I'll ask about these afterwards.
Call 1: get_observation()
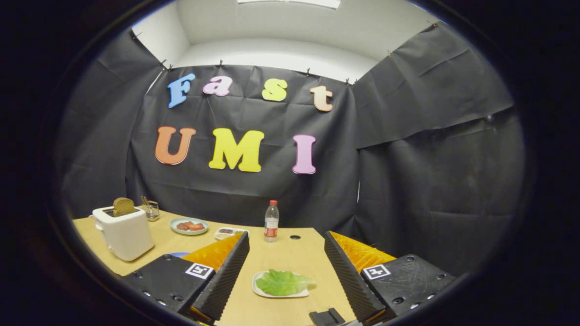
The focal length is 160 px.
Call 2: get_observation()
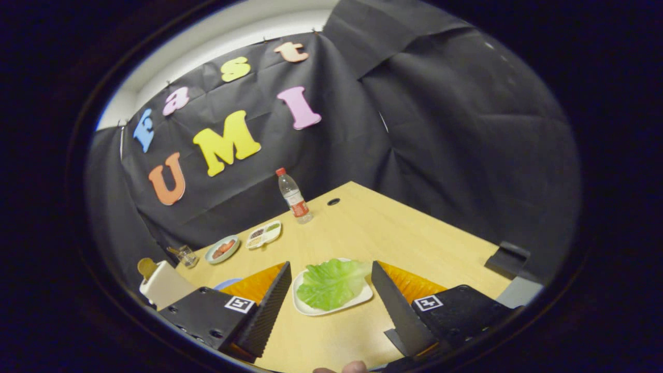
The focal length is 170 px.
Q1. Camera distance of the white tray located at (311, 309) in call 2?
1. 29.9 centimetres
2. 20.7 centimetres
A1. 2. 20.7 centimetres

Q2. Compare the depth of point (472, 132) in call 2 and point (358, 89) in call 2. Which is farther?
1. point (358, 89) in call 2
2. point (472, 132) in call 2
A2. 1. point (358, 89) in call 2

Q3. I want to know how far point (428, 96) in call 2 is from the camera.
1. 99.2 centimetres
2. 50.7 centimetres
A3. 2. 50.7 centimetres

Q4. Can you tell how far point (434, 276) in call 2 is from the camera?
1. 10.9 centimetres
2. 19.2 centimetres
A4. 2. 19.2 centimetres

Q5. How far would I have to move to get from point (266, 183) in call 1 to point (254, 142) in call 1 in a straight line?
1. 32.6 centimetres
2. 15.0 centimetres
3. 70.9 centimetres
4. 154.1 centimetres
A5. 1. 32.6 centimetres

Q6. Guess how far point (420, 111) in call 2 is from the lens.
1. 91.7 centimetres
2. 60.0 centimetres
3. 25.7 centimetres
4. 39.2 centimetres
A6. 2. 60.0 centimetres

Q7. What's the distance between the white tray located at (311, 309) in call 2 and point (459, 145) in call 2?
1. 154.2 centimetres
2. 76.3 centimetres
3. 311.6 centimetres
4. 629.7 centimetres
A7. 2. 76.3 centimetres

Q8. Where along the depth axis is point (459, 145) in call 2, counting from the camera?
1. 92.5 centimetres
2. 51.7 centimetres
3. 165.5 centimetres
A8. 2. 51.7 centimetres

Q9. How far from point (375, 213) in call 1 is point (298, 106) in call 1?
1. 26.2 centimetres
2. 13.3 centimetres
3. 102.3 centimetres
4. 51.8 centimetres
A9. 3. 102.3 centimetres

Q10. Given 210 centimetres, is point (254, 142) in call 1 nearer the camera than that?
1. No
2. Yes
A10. 2. Yes

